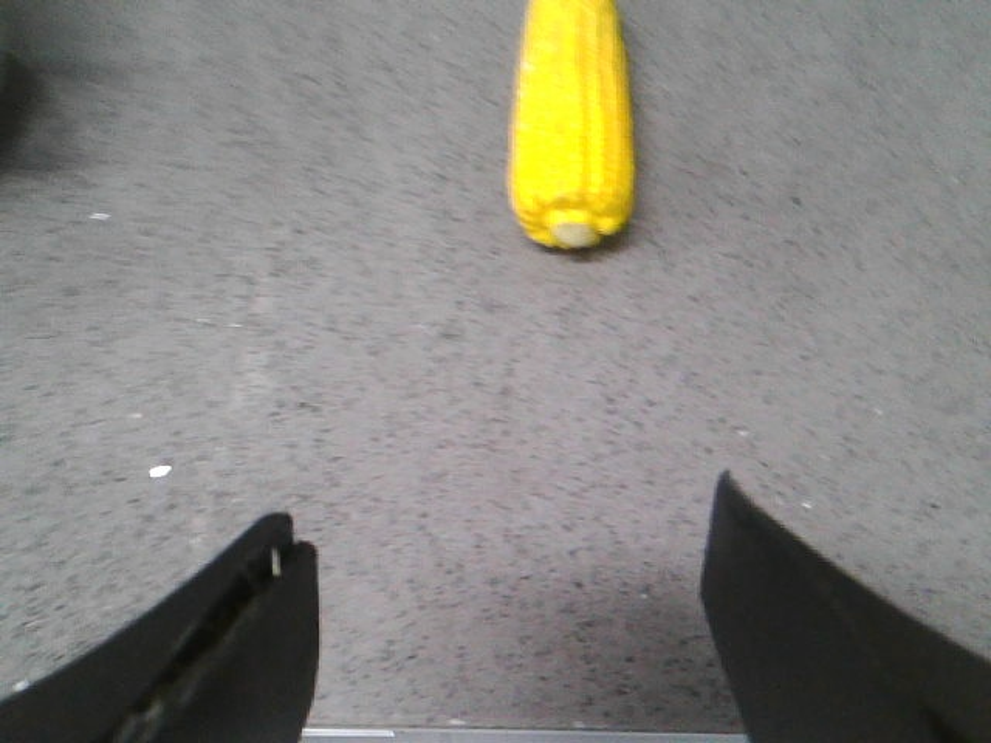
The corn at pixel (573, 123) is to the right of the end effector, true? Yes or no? yes
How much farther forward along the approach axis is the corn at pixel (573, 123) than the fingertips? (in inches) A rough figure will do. 9 in
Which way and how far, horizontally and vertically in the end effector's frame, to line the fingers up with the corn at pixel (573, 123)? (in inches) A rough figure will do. right by 1 in / up by 2 in
